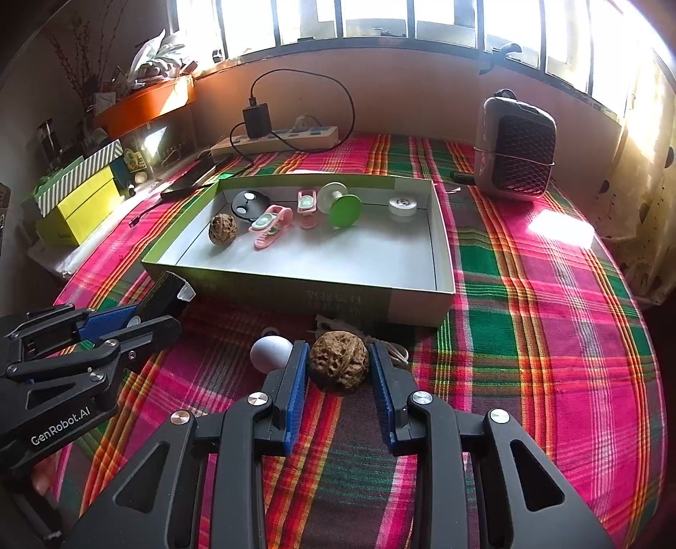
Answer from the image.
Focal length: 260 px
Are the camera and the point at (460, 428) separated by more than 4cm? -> Yes.
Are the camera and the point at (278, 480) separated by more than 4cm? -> Yes.
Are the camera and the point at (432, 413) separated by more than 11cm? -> No.
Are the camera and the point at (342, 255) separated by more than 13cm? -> Yes.
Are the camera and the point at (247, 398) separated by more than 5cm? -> Yes.
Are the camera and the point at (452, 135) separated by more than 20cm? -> Yes.
